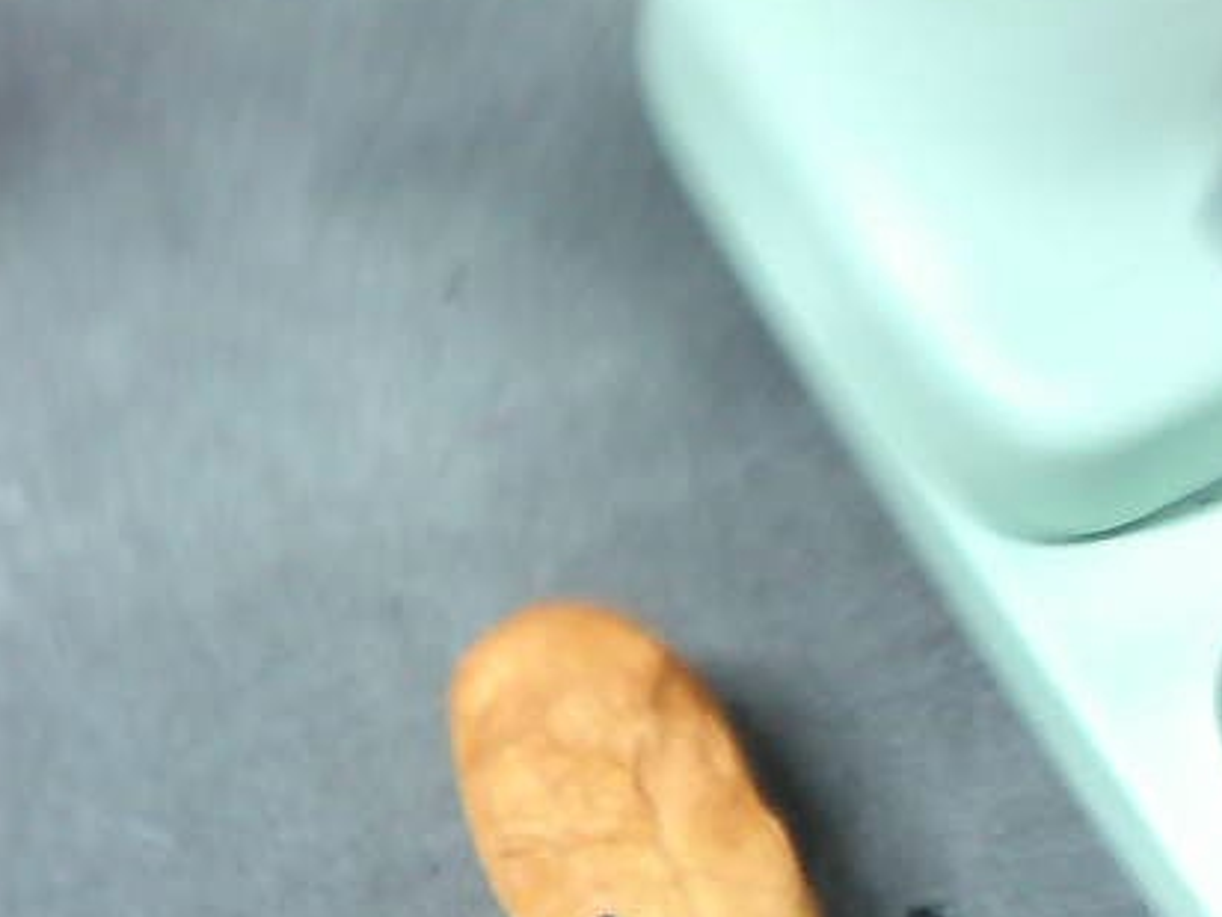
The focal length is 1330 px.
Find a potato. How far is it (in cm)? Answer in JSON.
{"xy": [606, 790], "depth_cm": 23.4}
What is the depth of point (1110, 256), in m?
0.220
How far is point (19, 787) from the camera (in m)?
0.286
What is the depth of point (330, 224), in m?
0.346
